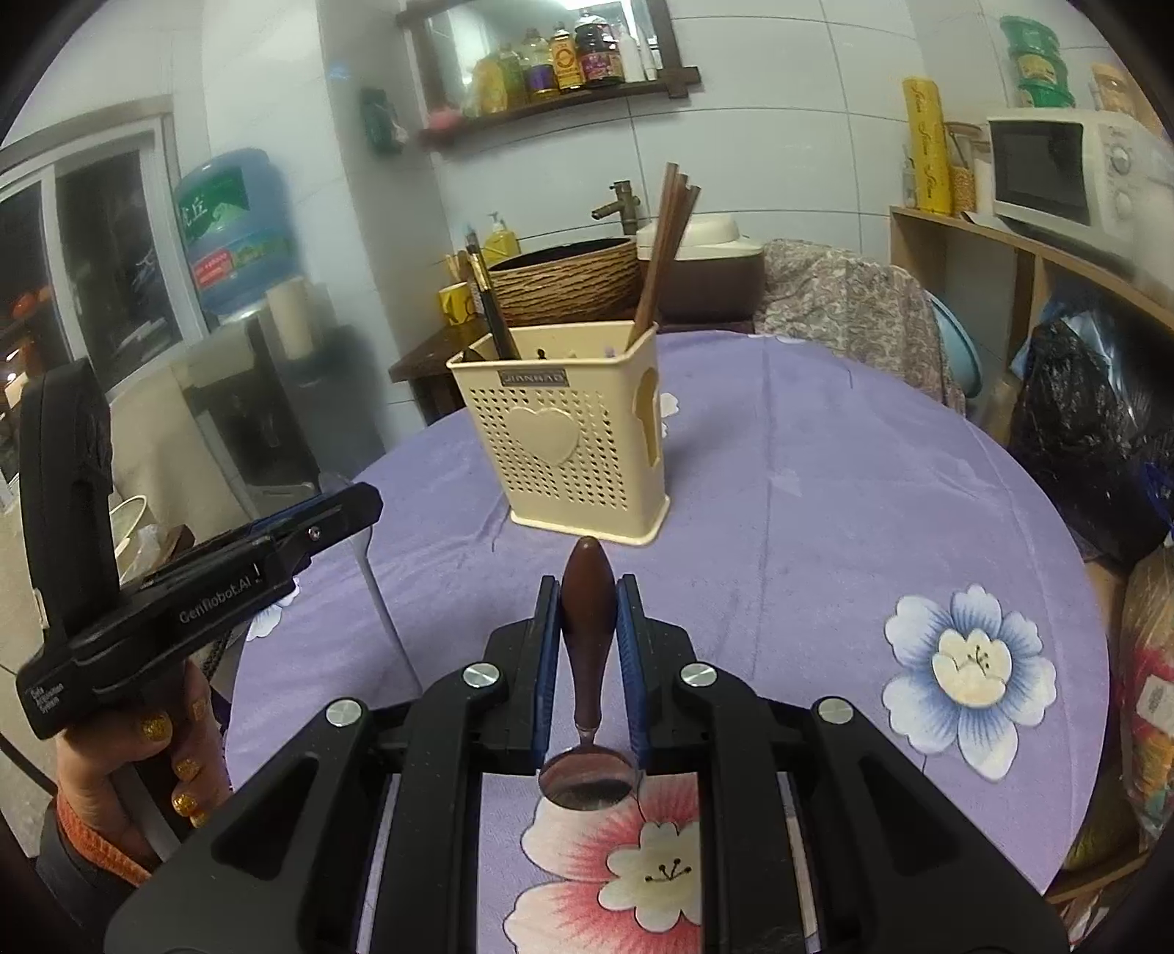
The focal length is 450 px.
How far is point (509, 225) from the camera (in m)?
1.131
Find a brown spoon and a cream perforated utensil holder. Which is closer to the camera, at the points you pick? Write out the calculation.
Brown spoon: pixel (588, 776), depth ≈ 9.7 cm
Cream perforated utensil holder: pixel (569, 419), depth ≈ 29.3 cm
Compare the depths: 9.7 < 29.3
Closer: brown spoon
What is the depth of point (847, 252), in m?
0.659
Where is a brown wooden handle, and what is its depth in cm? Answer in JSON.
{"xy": [588, 584], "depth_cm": 11.4}
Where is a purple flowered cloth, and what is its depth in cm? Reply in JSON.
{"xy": [829, 494], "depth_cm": 33.8}
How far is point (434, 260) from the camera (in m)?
1.105
